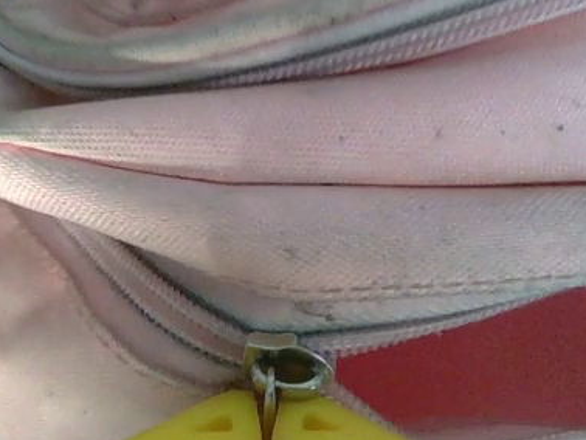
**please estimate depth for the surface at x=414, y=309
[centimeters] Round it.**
Roughly 9 centimeters from the viewpoint.

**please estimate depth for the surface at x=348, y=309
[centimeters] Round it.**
Roughly 9 centimeters from the viewpoint.

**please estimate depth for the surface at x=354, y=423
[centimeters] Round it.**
Roughly 8 centimeters from the viewpoint.

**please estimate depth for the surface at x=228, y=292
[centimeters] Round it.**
Roughly 9 centimeters from the viewpoint.

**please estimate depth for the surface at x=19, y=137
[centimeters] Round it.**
Roughly 9 centimeters from the viewpoint.

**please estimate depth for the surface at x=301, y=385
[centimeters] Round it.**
Roughly 8 centimeters from the viewpoint.

